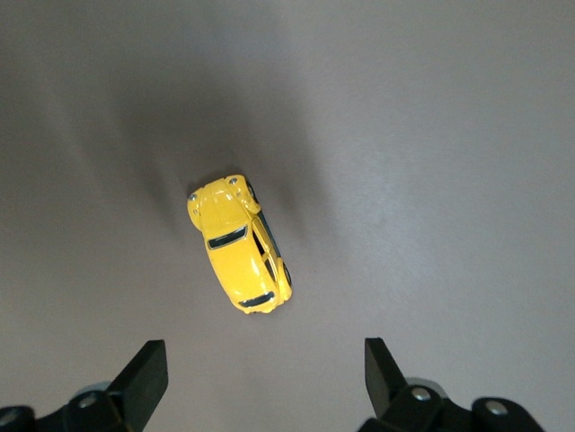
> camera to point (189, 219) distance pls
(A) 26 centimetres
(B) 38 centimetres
A
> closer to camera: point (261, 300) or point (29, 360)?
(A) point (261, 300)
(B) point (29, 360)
A
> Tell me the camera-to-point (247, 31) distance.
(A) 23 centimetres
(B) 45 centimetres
A
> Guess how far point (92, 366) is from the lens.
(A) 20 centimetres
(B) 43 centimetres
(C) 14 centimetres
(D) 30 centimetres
D
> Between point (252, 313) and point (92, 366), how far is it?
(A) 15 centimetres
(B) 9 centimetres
A
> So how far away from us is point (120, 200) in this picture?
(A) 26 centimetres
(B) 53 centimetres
A
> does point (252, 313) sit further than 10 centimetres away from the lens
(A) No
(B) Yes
B
